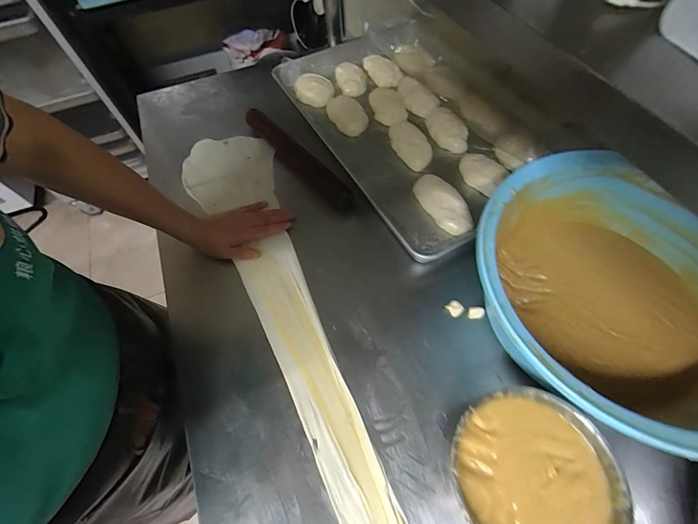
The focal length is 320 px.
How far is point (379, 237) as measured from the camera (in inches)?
22.26

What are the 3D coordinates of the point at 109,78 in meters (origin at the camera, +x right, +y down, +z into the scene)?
(-1.007, -0.771, 1.337)

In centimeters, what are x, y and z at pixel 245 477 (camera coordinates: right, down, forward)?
(-12.7, 26.3, 38.9)

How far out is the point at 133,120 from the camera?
1.425 m

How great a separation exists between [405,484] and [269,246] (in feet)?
1.288

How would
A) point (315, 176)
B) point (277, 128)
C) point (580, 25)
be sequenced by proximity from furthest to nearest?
point (277, 128), point (315, 176), point (580, 25)

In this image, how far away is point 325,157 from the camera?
1.972 feet

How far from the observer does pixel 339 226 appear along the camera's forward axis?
58.2 cm

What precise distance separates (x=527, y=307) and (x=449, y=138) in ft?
1.149

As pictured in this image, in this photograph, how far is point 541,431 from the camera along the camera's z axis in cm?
35.2

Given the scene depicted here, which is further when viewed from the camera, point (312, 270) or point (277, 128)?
point (277, 128)

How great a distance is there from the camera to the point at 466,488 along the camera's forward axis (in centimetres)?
33.1

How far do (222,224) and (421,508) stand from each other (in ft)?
1.617

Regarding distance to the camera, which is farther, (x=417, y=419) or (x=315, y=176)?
(x=315, y=176)

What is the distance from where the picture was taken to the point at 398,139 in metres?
0.642

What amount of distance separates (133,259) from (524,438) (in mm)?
2026

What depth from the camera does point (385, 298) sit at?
19.90 inches

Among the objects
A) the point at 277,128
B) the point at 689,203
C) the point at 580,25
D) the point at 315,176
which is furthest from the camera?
the point at 277,128

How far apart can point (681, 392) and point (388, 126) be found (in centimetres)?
63.1

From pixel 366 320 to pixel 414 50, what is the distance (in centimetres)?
68.0

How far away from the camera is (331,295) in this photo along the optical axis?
506mm

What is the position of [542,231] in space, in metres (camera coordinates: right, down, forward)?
(0.306, -0.048, 0.505)

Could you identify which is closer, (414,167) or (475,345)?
(475,345)
